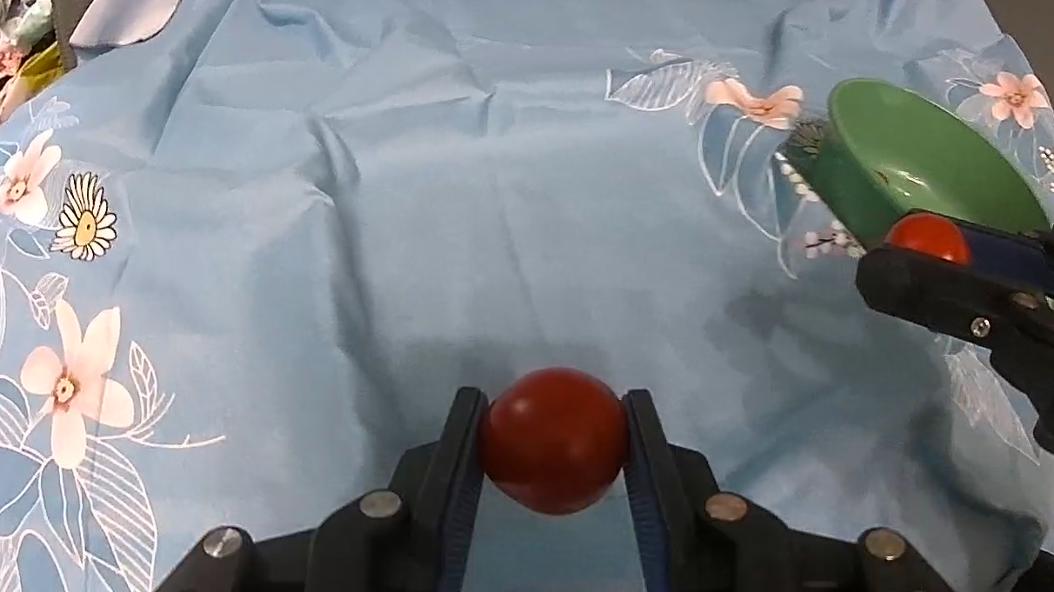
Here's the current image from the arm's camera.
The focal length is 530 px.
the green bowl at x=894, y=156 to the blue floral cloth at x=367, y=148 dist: 40 centimeters
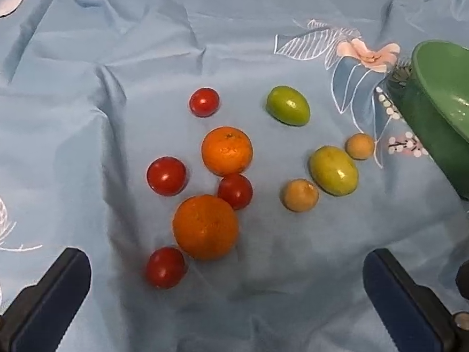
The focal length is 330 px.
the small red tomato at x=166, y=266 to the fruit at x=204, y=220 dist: 4 centimeters
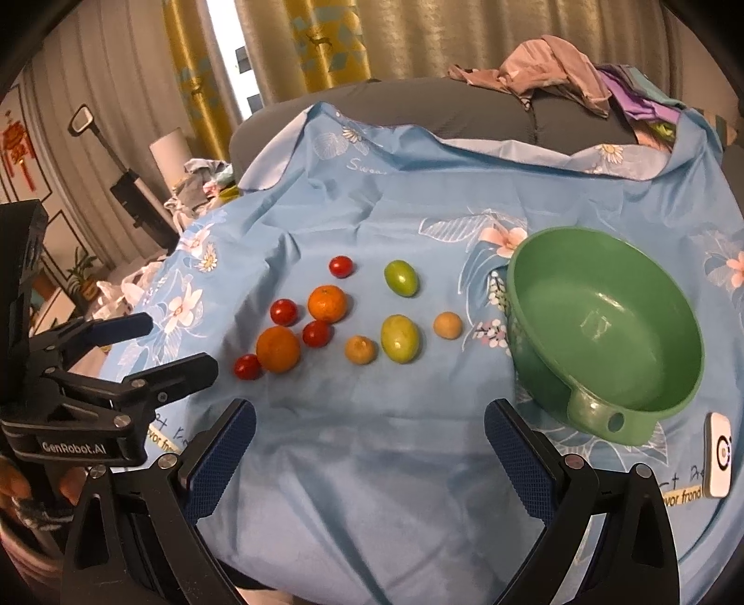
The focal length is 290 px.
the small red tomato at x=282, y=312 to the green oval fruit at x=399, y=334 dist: 14 centimeters
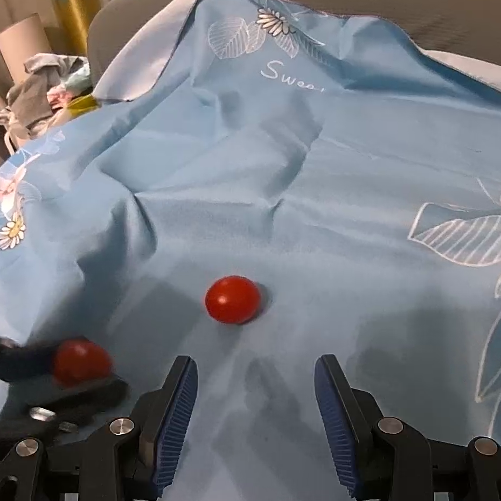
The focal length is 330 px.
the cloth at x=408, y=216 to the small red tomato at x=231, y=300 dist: 11 centimeters
